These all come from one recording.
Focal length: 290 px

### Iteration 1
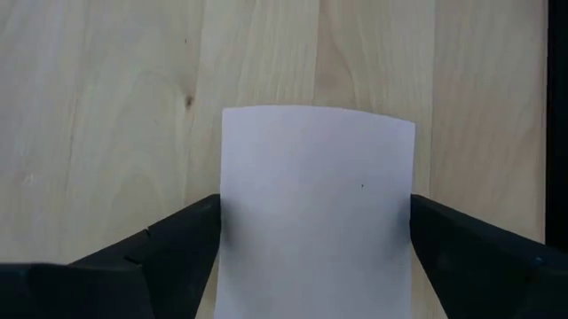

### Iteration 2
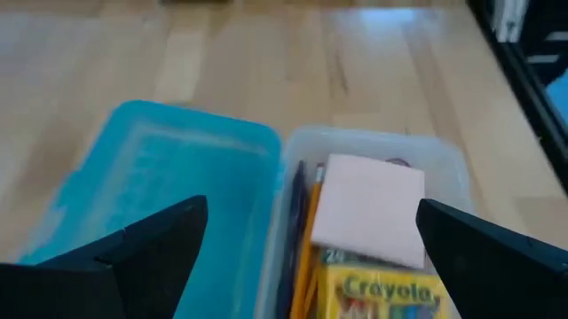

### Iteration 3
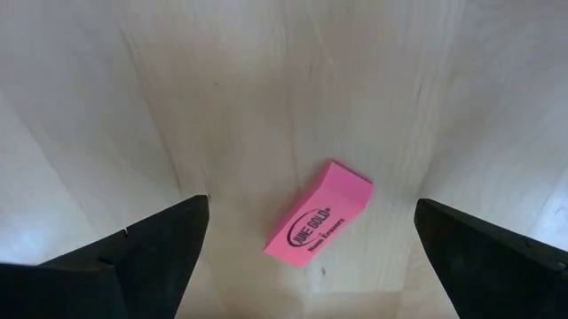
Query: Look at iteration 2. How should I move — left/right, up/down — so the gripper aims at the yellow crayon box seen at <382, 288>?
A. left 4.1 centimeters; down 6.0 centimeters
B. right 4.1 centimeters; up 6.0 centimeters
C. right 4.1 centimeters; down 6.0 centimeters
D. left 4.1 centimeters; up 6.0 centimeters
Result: C. right 4.1 centimeters; down 6.0 centimeters
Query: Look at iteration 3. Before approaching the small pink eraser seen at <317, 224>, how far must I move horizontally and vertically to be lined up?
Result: right 0.2 centimeters; down 0.6 centimeters
